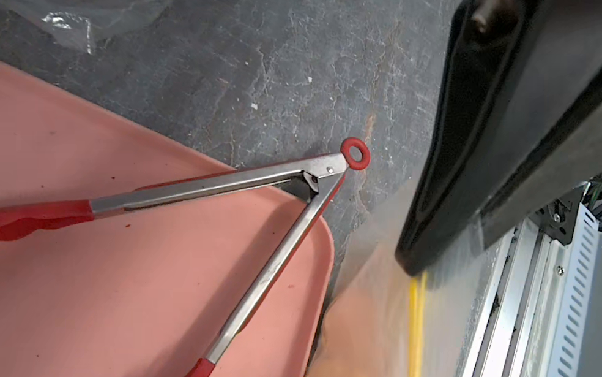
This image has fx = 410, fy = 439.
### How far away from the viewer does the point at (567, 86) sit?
The point at (567, 86) lies at roughly 8 cm from the camera.

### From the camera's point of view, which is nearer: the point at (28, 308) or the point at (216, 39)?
Between the point at (28, 308) and the point at (216, 39), the one closer to the camera is the point at (28, 308).

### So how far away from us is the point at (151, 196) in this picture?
Looking through the camera, the point at (151, 196) is about 24 cm away.

